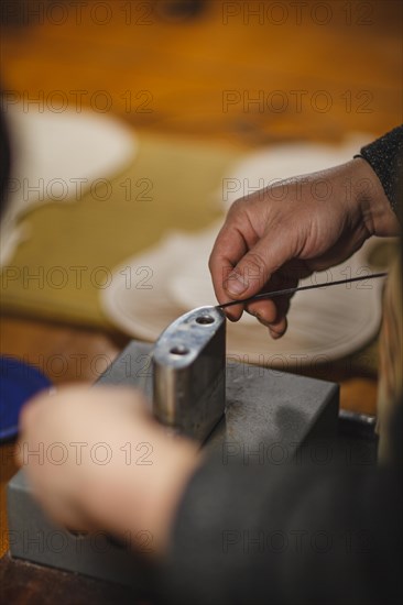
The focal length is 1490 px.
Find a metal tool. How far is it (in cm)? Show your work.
Location: (298, 288)
Endpoints: (217, 306), (387, 273)
Size in pixels = √((387 - 217)² + (306 - 273)²) = 173 px
Physical size ≈ 9.9 cm
Distance = focal length · physical size / size in pixels = 1490 · 9.9 / 173 = 85.3 cm
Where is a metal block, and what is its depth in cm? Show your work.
Location: (242, 433)
Endpoints: (11, 552), (335, 384)
Size in pixels = √((335 - 11)² + (552 - 384)²) = 365 px
Physical size ≈ 20.1 cm
Distance = focal length · physical size / size in pixels = 1490 · 20.1 / 365 = 82.1 cm
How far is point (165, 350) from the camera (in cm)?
74.4
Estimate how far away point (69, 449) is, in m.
0.74
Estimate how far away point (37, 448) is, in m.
0.76
